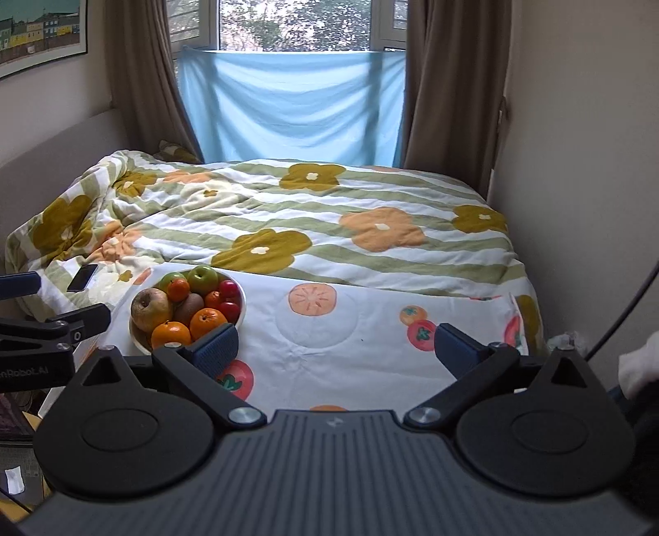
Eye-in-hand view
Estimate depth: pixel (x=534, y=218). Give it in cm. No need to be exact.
102 centimetres
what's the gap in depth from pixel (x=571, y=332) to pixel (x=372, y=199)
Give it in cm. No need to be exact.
43 centimetres
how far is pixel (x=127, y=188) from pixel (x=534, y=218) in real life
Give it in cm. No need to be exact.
172 centimetres
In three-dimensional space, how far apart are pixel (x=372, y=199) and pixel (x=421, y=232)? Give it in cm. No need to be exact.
25 centimetres
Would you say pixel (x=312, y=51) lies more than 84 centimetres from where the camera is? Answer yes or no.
yes
